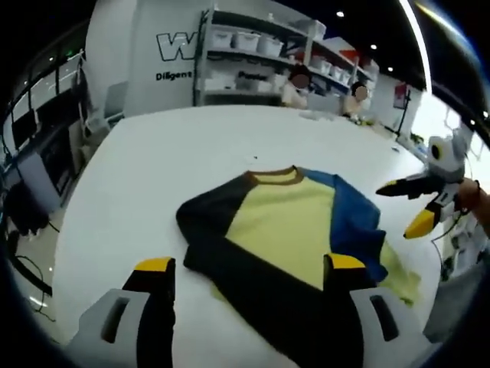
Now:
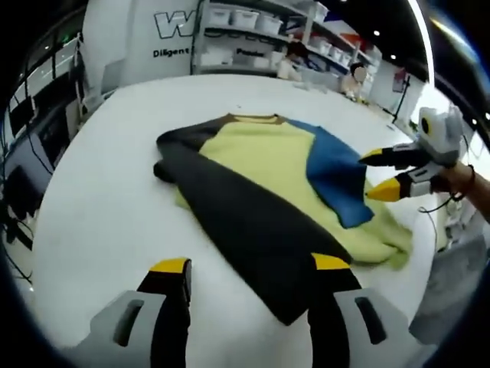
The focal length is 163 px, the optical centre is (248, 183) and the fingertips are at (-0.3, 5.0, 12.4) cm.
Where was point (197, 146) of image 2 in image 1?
[223, 227]
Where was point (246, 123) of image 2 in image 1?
[268, 185]
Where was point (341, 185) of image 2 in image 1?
[362, 251]
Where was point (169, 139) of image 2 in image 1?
[191, 214]
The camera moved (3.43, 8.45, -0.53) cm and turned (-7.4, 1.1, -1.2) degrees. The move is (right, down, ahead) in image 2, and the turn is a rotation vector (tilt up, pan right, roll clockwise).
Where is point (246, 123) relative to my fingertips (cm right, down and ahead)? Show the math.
In image 1: (268, 185)
Lens distortion: too large to triangulate
Depth by eye ≈ 30.6 cm
Right of the camera ≈ -0.3 cm
Down from the camera ≈ -11.9 cm
Offset = (right, down, depth) - fingertips = (-0.3, -11.9, 30.6) - (-0.3, 5.0, 12.4) = (0.0, -16.9, 18.2) cm
Between the fingers? no
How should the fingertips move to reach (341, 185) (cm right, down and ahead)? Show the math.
In image 1: (362, 251)
Lens distortion: too large to triangulate
Depth by eye ≈ 21.7 cm
Right of the camera ≈ 14.1 cm
Down from the camera ≈ 0.2 cm
Offset = (right, down, depth) - fingertips = (14.1, 0.2, 21.7) - (-0.3, 5.0, 12.4) = (14.4, -4.8, 9.3) cm
Between the fingers? no
